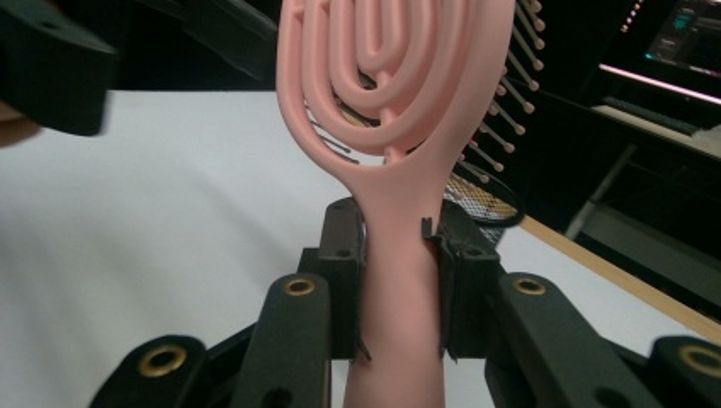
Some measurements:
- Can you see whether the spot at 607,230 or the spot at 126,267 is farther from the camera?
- the spot at 607,230
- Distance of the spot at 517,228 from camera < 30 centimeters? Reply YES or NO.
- NO
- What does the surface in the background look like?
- It is a plain white surface with a light wood-coloured edge on the right.
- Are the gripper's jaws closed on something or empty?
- The jaws are closed around the handle of a pink brush.
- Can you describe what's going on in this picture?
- A black gripper is holding a pink hairbrush by its handle, with the bristles pointing away to the right. Behind it are a white surface and a dark mesh object, and a dark area with some lit electronics is at the upper right.
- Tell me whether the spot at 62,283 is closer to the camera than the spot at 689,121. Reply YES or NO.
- YES
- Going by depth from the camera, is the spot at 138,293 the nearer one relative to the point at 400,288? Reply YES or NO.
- NO
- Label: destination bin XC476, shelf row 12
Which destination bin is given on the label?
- Bin XC476
